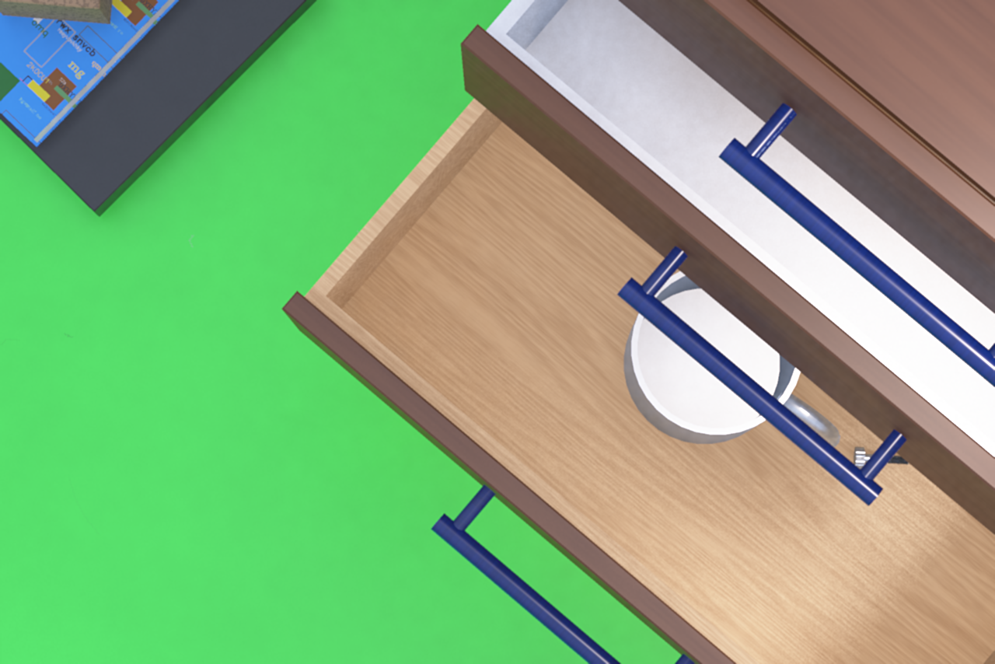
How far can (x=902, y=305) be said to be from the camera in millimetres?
1237

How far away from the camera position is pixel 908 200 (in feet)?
4.039

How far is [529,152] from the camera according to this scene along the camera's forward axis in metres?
1.589

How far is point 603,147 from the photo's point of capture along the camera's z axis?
1.323 metres

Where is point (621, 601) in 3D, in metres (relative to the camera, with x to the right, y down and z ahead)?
(0.064, 0.139, 1.513)

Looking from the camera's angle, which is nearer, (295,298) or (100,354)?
(295,298)

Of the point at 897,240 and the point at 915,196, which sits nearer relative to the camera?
the point at 915,196

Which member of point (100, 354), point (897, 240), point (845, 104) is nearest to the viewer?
point (845, 104)

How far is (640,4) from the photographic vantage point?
128.8cm

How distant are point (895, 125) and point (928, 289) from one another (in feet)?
0.891

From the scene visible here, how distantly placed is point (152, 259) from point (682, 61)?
1.374ft

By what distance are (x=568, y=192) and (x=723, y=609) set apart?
0.786 ft

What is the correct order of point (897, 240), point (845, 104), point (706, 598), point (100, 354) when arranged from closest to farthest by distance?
point (845, 104) < point (897, 240) < point (706, 598) < point (100, 354)

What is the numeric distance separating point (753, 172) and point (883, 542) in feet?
1.272

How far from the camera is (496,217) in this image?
1586 mm

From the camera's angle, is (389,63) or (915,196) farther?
(389,63)

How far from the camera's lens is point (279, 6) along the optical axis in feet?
5.652

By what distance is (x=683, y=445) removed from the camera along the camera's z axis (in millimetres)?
1575

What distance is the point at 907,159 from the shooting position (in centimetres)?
118.2

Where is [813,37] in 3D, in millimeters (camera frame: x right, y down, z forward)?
(127, -118, 1177)

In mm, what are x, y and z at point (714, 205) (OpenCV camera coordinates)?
(108, -62, 1447)

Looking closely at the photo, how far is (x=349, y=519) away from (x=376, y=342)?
0.870 feet

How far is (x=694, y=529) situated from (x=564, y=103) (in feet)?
1.088
